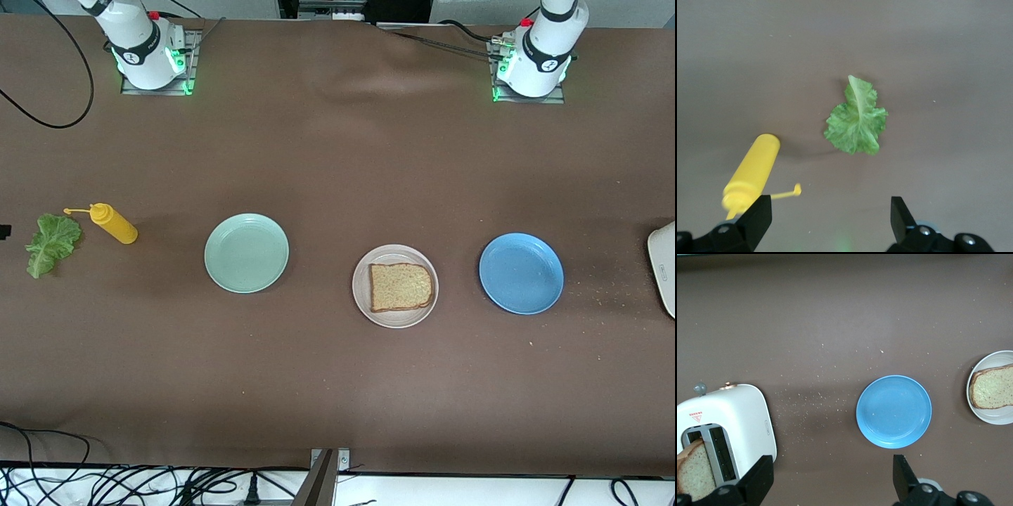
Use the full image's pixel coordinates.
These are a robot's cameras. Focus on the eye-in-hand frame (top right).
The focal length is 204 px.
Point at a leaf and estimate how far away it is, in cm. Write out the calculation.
Location: (856, 123)
Opposite edges: (834, 107), (885, 128)
Size in pixels = √((885 - 834)² + (128 - 107)²) = 55 px
Physical size ≈ 10.8 cm
Depth = focal length × physical size / size in pixels = 204 × 10.8 / 55 = 40.1 cm
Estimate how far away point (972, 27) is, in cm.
32.6
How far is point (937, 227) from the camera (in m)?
0.572
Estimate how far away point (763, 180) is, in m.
0.304
